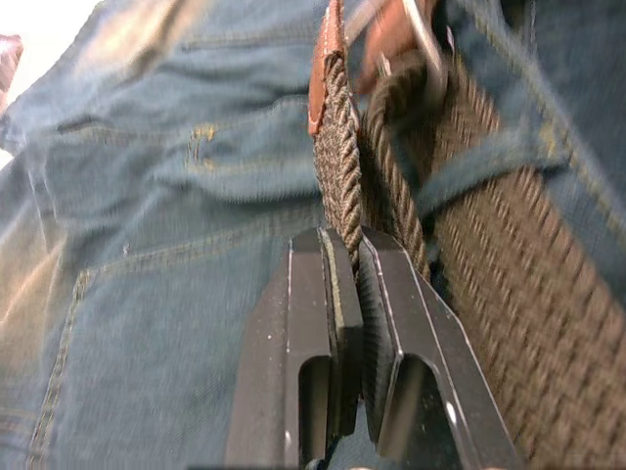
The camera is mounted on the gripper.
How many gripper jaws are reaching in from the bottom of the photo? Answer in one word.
Two
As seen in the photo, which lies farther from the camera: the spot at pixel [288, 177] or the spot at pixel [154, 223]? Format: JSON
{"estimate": "spot at pixel [154, 223]"}
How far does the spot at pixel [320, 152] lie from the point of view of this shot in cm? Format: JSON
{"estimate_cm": 10.9}
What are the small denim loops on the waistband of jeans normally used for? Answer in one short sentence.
They hold a belt in place around the waist.
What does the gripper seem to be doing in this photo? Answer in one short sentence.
It seems to be handling a woven brown belt that is on a pair of jeans.
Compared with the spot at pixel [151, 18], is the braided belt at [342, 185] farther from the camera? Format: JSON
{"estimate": false}
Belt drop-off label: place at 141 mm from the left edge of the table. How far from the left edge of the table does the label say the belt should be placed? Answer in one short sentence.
The label says to place it 141 mm from the left edge.
